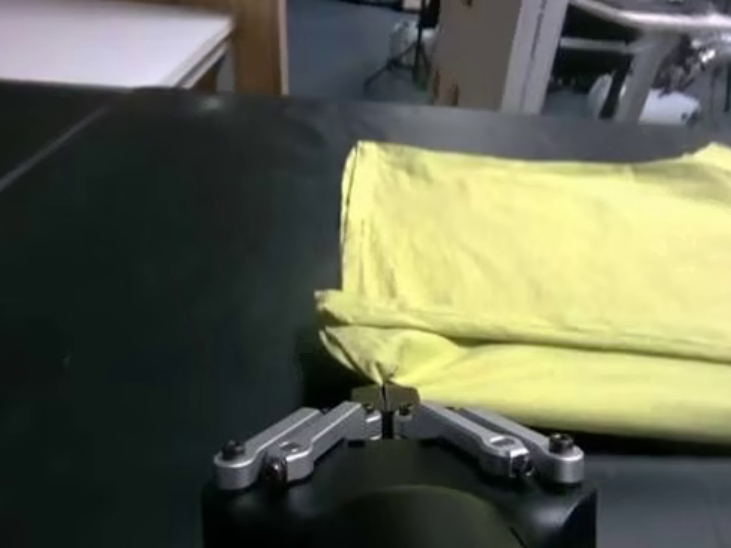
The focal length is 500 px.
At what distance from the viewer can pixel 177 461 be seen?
0.228 meters

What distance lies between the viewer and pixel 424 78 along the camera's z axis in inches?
137.99

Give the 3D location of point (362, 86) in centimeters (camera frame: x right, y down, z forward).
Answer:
(-2.0, -126.6, 333.2)

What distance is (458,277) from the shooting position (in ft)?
1.137

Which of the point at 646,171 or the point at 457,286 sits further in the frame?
the point at 646,171

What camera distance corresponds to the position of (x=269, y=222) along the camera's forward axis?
395mm

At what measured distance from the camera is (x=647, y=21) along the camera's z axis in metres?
1.264

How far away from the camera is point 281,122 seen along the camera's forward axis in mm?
560

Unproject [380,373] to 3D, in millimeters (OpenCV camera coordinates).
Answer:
(8, 52, 259)

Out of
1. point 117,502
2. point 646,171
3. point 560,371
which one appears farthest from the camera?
point 646,171

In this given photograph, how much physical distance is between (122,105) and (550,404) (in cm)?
55.7

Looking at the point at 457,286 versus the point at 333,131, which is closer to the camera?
the point at 457,286

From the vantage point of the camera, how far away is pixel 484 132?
1.882ft

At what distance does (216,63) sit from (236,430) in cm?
104.5

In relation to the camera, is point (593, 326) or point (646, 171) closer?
point (593, 326)

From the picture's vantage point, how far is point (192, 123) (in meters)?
0.540

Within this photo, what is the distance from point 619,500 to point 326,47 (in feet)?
14.360

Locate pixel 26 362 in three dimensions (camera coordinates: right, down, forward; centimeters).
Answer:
(-18.6, 4.8, 26.6)

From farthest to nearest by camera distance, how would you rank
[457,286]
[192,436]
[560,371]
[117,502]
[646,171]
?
[646,171] > [457,286] > [560,371] > [192,436] > [117,502]

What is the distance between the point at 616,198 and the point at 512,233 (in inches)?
5.00

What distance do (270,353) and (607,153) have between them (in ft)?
1.493

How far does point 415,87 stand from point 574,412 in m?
3.393

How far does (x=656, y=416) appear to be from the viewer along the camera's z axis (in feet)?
0.846
